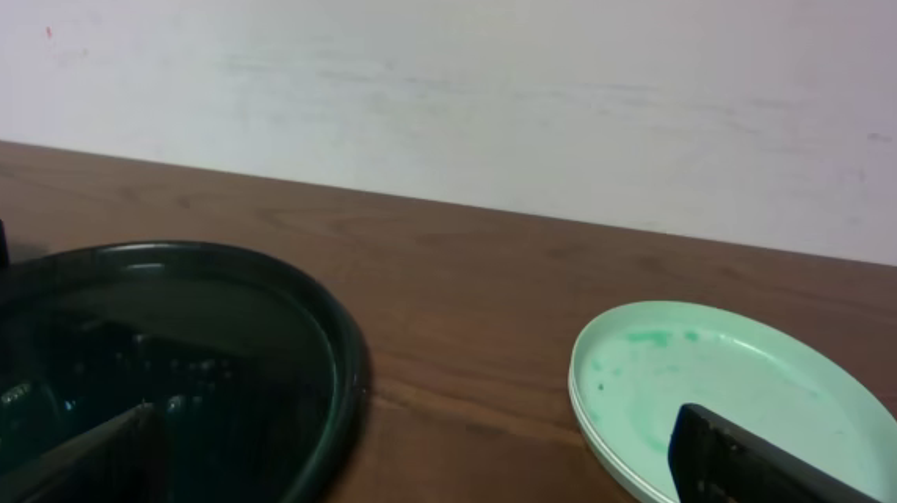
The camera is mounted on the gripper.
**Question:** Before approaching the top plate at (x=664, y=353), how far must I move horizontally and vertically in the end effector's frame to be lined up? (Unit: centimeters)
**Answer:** 18.0 to the right, 13.9 down

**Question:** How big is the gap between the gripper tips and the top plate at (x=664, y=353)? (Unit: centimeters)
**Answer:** 32.6

